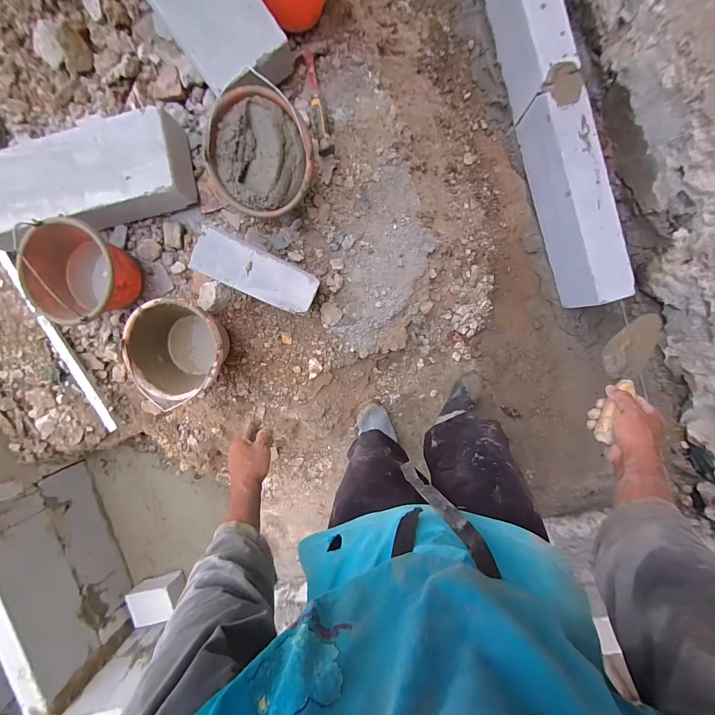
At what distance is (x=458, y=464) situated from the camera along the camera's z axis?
2.127ft

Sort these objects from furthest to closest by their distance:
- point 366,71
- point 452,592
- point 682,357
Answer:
point 682,357, point 366,71, point 452,592

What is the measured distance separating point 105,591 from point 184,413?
30.31 inches

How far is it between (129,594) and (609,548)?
1.556 meters

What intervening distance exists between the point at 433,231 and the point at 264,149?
490 mm

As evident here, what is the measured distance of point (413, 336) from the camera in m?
1.087

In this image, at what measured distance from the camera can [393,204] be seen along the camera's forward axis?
34.91 inches

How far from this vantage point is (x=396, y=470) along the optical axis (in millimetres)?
655

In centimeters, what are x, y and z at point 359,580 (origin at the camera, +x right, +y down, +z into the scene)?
(0.2, 20.4, 30.2)

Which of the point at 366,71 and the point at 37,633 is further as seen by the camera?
the point at 37,633

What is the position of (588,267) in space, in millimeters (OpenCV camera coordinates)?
(606, -236, 867)

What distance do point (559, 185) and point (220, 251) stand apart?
865mm

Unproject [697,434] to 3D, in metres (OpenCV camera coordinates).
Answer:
(1.025, 0.231, 0.996)

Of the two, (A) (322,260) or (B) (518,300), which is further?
(B) (518,300)

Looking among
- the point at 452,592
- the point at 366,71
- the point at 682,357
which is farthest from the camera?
the point at 682,357

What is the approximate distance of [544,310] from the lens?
108.4 cm

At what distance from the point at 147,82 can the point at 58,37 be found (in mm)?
187

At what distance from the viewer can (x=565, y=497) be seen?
1.118 meters

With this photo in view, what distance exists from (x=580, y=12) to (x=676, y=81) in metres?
0.345

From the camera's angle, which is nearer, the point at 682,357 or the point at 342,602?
the point at 342,602

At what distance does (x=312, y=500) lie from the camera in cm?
123.9

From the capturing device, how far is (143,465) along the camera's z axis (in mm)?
1270

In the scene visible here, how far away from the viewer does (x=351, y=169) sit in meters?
0.866
